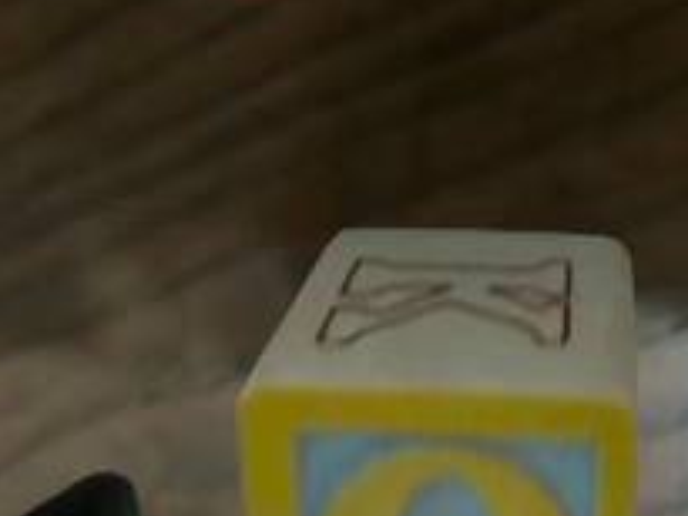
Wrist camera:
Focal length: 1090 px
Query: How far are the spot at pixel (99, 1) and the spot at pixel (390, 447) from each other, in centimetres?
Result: 5.2 cm
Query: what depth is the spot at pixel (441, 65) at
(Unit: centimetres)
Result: 10.1 cm
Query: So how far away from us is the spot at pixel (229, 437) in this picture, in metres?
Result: 0.123 m
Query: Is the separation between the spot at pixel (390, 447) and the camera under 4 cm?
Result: no
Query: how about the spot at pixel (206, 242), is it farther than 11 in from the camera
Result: no
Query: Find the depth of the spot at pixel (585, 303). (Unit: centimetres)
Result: 9.1 cm
